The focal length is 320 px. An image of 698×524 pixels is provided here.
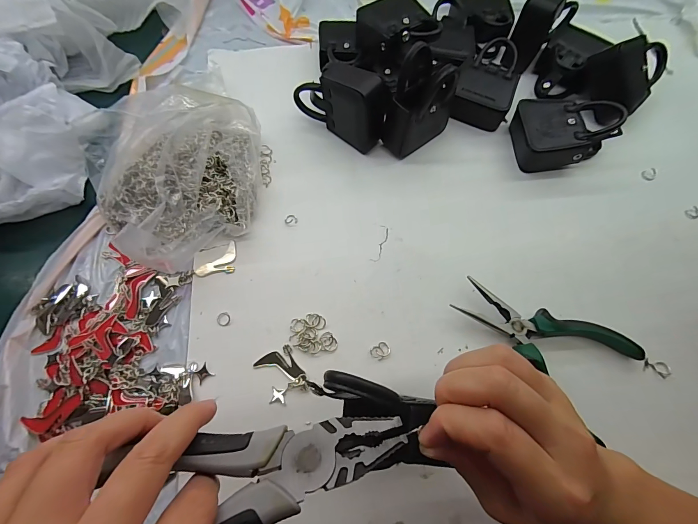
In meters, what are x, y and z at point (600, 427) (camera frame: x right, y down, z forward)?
(0.216, 0.142, 0.280)

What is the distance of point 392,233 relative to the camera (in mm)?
335

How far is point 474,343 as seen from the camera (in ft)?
0.95

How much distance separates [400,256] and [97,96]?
1.441 ft

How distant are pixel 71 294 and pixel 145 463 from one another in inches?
10.39

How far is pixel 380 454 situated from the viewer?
165 millimetres

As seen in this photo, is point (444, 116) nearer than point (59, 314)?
No

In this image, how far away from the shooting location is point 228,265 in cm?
32.0

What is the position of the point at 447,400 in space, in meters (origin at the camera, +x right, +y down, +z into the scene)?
(0.048, 0.068, 0.160)

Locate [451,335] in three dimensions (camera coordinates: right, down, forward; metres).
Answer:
(0.093, 0.067, 0.296)

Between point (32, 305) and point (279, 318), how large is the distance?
230 millimetres

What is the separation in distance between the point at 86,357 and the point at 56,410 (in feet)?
0.14

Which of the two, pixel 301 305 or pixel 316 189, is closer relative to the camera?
pixel 301 305

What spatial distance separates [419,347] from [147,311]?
253 millimetres

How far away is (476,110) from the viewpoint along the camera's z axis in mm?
376

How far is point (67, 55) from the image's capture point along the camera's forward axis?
42.2cm

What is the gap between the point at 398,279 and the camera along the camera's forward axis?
0.32 metres

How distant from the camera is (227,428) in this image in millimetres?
263

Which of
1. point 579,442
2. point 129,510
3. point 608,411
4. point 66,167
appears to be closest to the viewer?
point 129,510

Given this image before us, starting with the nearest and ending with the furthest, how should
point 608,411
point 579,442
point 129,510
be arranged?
point 129,510 < point 579,442 < point 608,411

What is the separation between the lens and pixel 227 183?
13.07 inches

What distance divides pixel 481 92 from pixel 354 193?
0.19m

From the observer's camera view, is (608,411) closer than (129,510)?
No
